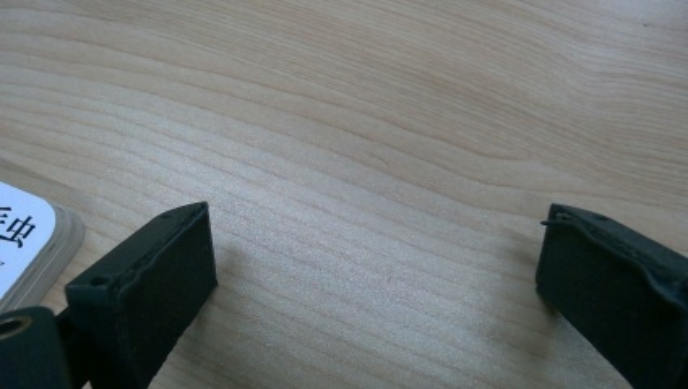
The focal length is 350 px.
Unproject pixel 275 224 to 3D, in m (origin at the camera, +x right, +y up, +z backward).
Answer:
(-0.020, -0.009, -0.105)

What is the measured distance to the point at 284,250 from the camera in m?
0.102

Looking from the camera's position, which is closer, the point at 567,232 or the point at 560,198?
the point at 567,232

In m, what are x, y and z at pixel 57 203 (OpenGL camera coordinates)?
(-0.088, -0.002, -0.108)

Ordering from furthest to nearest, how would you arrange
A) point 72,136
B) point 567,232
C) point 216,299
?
point 72,136, point 216,299, point 567,232

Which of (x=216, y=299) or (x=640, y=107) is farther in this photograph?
(x=640, y=107)

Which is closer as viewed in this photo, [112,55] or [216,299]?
[216,299]

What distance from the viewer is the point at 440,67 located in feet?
0.426

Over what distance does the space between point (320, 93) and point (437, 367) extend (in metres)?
0.093

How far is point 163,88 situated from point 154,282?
0.089 meters

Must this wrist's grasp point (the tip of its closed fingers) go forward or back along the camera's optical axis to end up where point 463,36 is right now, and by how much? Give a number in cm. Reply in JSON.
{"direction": "forward", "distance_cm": 2.4}

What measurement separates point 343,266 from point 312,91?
0.064m

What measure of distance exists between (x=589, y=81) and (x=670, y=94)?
0.089 ft

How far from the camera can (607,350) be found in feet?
0.222

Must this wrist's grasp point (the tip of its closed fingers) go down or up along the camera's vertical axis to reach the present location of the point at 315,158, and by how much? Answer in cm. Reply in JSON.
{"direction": "up", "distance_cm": 2.0}

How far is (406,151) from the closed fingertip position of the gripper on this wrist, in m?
0.026

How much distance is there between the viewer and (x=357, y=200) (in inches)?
4.25

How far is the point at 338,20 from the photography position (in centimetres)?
14.1

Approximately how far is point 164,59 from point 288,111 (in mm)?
54

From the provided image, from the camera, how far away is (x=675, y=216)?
105 mm

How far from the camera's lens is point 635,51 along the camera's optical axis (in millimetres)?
133

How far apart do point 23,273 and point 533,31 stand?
0.184 m

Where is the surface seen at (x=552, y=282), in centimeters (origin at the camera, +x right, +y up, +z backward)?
(4.9, -2.1, -8.2)

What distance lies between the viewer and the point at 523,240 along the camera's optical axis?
102 mm

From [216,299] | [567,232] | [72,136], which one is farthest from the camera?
[72,136]

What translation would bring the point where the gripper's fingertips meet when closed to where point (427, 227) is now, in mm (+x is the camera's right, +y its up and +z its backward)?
(16, -1, 8)

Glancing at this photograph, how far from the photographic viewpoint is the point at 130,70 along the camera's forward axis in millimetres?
130
